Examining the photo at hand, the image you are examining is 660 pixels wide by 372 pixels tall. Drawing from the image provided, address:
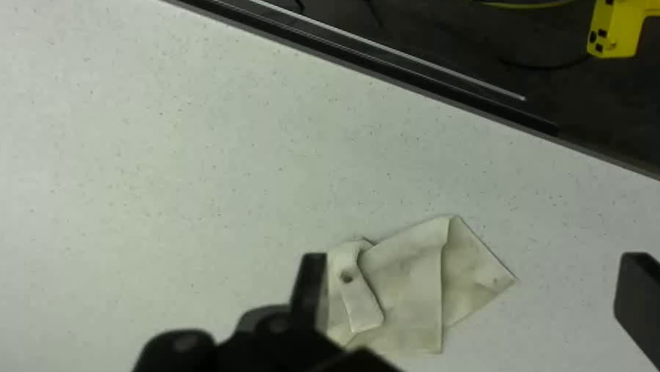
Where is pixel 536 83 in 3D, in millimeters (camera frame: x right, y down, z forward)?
(493, -244, 1258)

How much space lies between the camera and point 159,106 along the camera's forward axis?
51.9 centimetres

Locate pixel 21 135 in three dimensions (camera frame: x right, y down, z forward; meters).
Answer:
(-0.302, -0.049, 0.553)

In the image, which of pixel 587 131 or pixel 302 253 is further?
pixel 587 131

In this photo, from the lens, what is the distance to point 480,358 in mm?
568

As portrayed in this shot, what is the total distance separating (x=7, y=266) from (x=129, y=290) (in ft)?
0.453

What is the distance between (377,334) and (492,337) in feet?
0.401

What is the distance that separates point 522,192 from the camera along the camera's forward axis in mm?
492

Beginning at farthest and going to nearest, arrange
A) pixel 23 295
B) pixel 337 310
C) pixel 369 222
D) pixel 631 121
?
pixel 631 121, pixel 23 295, pixel 337 310, pixel 369 222

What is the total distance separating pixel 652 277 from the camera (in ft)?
0.440

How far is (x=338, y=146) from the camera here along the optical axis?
50.5cm

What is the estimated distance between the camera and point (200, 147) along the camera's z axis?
529 millimetres

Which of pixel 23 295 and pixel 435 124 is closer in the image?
pixel 435 124

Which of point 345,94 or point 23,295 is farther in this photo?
point 23,295

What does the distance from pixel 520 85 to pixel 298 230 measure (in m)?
0.917

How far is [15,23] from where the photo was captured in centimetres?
50.9

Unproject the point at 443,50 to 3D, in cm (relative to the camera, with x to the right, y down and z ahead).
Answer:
(27.1, -32.1, 127.1)

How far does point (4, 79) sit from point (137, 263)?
0.218 meters

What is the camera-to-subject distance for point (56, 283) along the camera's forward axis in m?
0.619

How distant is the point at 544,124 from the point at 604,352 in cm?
25.4

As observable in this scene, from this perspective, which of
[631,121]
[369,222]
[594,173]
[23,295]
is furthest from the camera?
[631,121]

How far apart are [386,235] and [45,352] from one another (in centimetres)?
44.2

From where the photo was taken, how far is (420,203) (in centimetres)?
51.3
